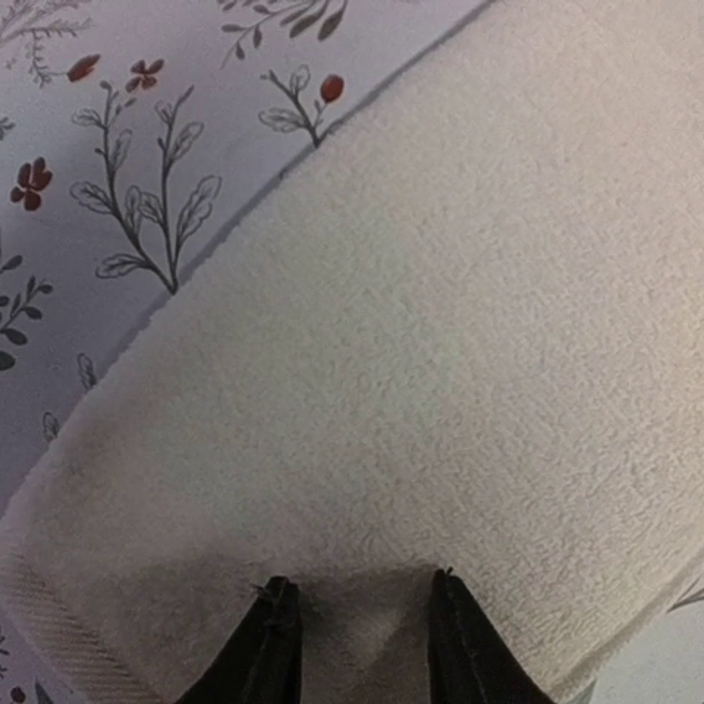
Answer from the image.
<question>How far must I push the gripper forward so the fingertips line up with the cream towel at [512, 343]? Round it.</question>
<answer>That'd be 2 cm.</answer>
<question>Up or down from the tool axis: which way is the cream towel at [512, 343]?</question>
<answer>It's up in the gripper's frame.</answer>
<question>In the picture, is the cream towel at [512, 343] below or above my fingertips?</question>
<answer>In the picture, the cream towel at [512, 343] is above the fingertips.</answer>
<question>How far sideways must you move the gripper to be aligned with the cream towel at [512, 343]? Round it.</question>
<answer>It comes to 3 cm to the right.</answer>
